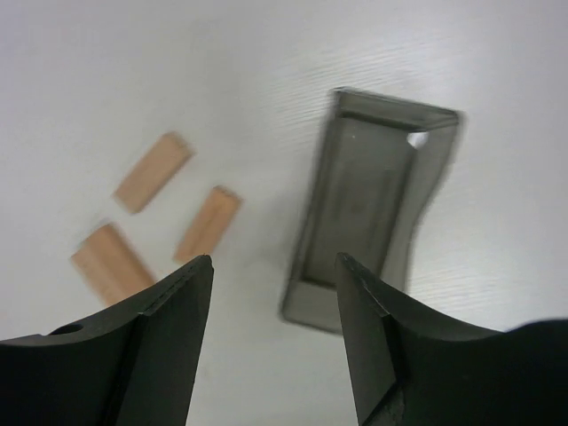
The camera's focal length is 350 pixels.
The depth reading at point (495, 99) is 25.8 centimetres.
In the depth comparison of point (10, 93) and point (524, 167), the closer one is point (524, 167).
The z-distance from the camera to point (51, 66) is 29.6 centimetres.
